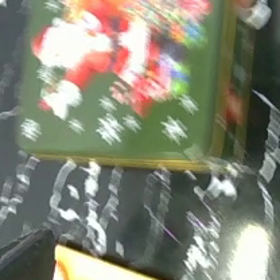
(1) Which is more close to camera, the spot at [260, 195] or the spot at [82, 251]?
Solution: The spot at [260, 195].
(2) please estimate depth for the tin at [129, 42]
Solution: 387 millimetres.
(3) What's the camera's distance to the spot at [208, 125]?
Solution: 349 millimetres.
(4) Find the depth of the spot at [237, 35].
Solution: 383 millimetres.
